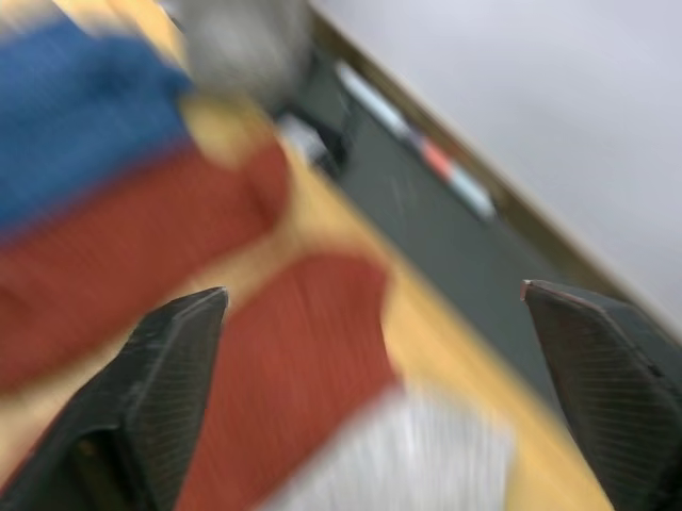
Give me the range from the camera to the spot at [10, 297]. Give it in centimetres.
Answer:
18.8
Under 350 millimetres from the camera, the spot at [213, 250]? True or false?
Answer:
true
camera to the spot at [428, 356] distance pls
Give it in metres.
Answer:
0.209
